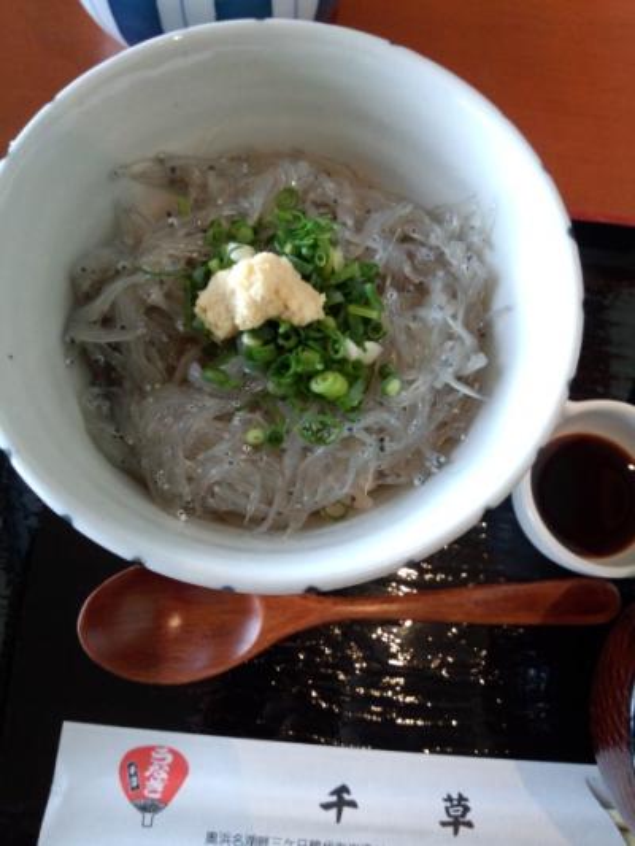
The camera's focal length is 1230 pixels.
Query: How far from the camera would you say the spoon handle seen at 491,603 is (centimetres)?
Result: 40.9 cm.
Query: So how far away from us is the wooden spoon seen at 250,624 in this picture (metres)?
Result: It's about 0.405 m away.
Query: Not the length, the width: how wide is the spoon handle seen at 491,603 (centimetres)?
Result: Somewhere near 1.3 cm.
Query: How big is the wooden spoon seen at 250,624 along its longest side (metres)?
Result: 0.179 m, roughly.
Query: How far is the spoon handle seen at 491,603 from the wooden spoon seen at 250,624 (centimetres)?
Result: The distance is about 8.0 cm.
